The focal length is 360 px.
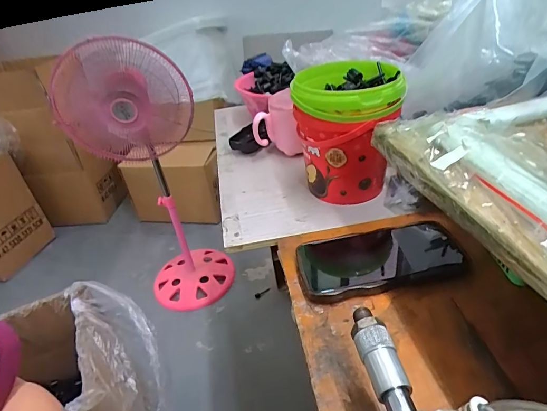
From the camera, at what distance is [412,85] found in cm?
51.3

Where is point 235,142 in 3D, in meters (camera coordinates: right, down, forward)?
(-0.065, -0.107, 0.621)

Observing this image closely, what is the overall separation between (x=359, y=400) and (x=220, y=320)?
1040mm

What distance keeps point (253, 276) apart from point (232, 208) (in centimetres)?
92.7

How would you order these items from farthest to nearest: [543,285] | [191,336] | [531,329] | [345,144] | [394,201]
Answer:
[191,336]
[394,201]
[345,144]
[531,329]
[543,285]

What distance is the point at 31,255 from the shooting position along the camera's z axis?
1.670m

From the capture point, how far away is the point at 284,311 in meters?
1.231

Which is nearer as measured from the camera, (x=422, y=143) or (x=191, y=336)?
(x=422, y=143)

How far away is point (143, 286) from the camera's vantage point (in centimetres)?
147.1

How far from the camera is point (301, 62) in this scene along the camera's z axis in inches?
20.99

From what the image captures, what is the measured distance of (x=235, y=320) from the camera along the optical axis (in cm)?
124.2

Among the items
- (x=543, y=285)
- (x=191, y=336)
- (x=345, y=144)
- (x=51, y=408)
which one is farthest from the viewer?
(x=191, y=336)

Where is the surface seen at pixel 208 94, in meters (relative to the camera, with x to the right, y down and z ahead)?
(-0.310, -0.529, 1.740)

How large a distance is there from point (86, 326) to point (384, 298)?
24.13 inches

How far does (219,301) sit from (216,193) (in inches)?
19.51

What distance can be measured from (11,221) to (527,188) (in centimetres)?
191.3

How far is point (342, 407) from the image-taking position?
275 mm

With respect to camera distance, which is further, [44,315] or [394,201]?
[44,315]

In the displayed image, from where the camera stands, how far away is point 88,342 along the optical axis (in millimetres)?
707

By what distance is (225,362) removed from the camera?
115.8 centimetres

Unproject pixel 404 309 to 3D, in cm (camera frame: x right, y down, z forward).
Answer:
(12.2, 9.6, 33.7)

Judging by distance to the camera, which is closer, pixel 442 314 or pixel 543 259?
pixel 543 259

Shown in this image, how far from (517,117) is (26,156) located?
1.853 metres
